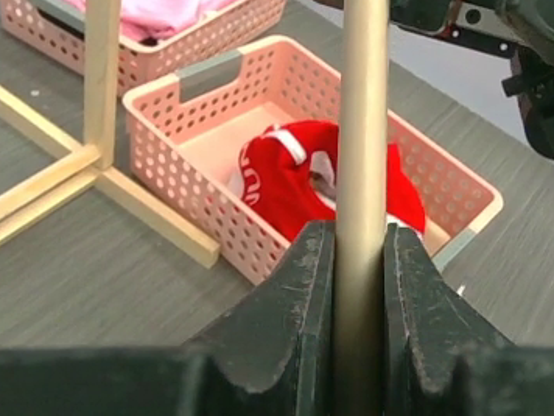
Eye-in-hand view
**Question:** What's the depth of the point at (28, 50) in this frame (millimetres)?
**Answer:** In this image, the depth of the point at (28, 50) is roughly 736 mm.

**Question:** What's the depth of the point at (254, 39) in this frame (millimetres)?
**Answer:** In this image, the depth of the point at (254, 39) is roughly 846 mm.

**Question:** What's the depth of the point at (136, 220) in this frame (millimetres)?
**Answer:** In this image, the depth of the point at (136, 220) is roughly 610 mm.

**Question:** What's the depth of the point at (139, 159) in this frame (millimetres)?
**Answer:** In this image, the depth of the point at (139, 159) is roughly 620 mm.

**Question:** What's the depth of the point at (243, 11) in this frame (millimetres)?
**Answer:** In this image, the depth of the point at (243, 11) is roughly 761 mm.

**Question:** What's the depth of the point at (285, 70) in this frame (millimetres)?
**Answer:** In this image, the depth of the point at (285, 70) is roughly 721 mm.

